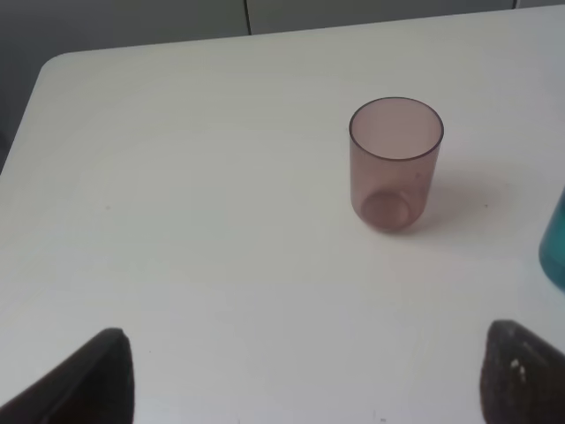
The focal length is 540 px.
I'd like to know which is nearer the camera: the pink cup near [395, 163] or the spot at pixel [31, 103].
The pink cup near [395, 163]
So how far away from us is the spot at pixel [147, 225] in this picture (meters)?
Approx. 0.493 meters
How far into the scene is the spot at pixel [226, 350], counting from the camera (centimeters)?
Approx. 40.8 centimeters
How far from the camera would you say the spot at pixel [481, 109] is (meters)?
Approx. 0.562 meters
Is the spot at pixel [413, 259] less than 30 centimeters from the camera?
No
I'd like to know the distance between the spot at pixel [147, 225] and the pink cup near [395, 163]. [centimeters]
Approx. 23.3 centimeters
